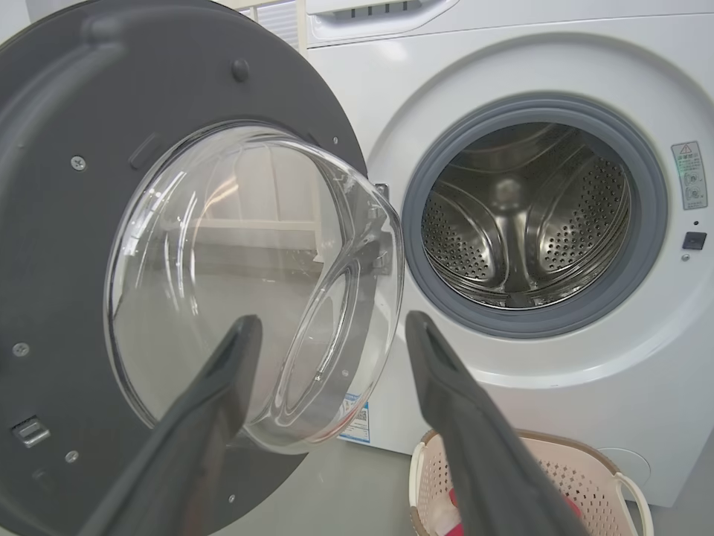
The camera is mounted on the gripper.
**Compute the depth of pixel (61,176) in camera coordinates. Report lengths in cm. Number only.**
18.1

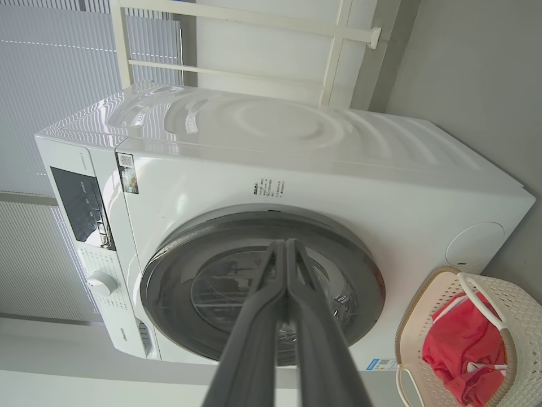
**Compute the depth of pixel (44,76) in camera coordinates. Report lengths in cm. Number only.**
110.2

